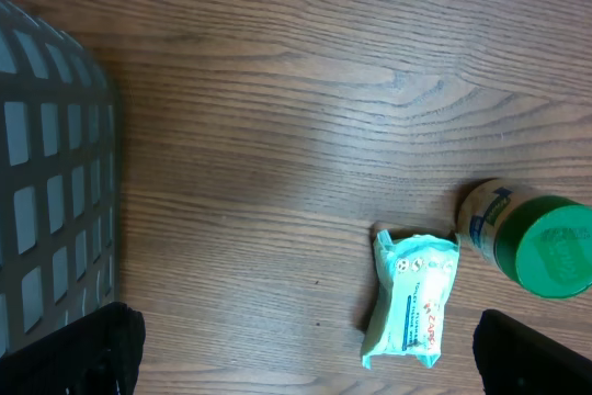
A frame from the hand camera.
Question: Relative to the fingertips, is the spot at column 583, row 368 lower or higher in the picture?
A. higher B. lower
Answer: B

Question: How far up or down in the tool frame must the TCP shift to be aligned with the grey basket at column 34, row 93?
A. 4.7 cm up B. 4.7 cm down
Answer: A

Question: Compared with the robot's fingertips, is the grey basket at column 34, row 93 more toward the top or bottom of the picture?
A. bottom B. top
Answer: B

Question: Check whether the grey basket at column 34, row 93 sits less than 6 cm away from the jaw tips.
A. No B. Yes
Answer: A

